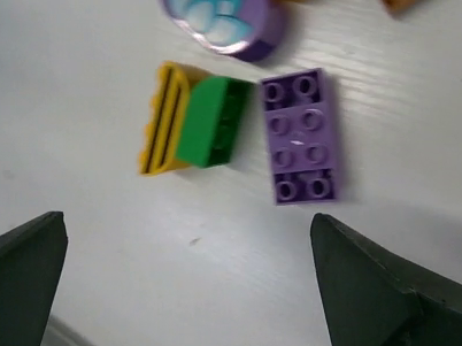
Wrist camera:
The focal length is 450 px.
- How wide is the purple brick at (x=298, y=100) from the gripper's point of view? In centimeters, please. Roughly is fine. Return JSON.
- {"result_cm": 3}
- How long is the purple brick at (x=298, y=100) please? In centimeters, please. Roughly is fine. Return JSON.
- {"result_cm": 6}
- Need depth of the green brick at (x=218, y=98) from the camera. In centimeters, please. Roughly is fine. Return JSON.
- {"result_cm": 22}
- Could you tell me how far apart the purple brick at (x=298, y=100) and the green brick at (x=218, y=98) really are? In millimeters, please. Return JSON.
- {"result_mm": 38}
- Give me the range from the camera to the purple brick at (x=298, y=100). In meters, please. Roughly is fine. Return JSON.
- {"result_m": 0.22}
